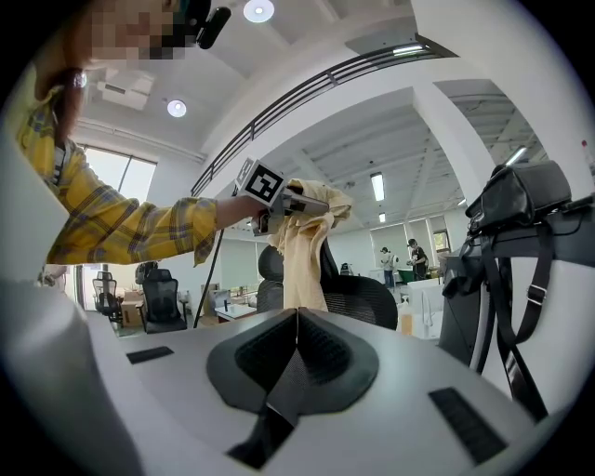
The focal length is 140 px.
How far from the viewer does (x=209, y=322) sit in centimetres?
277.1

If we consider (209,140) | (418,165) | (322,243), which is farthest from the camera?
(209,140)

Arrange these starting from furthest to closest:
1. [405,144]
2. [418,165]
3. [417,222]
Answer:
[417,222] > [418,165] > [405,144]

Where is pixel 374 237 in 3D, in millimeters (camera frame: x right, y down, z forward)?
(2991, -63, 5218)

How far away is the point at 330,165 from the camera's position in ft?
7.066

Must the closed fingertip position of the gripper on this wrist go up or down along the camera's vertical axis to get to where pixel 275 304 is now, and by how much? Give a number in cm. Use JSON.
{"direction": "down", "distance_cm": 17.8}

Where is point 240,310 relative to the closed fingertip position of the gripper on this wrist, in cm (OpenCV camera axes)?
(-85.9, 100.4, 173.8)

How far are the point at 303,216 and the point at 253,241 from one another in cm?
567.2

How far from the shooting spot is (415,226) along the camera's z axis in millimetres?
4558

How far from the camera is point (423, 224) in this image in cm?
438.6

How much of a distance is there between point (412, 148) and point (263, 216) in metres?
2.692

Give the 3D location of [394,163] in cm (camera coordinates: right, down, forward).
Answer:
(162.6, -129.8, 195.3)

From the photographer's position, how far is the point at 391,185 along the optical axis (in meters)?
2.786

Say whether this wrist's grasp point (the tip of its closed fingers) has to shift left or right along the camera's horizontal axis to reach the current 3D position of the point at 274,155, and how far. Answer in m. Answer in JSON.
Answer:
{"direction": "left", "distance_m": 0.284}

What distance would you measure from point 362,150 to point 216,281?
16.740ft

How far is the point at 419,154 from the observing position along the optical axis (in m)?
1.710

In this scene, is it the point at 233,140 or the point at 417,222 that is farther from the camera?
the point at 417,222

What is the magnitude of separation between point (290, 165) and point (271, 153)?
0.663 meters

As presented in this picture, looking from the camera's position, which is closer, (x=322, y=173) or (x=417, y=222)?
(x=322, y=173)

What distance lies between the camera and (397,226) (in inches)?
190.58

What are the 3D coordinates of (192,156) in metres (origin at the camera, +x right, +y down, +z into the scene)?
(-3.462, -2.689, 3.533)

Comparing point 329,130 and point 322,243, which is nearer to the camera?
point 322,243

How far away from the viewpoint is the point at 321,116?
1.097 metres

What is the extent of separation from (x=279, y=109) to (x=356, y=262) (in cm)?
541.7

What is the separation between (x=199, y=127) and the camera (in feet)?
9.523

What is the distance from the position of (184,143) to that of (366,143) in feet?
16.603

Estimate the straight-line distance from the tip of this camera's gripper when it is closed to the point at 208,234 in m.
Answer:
0.238
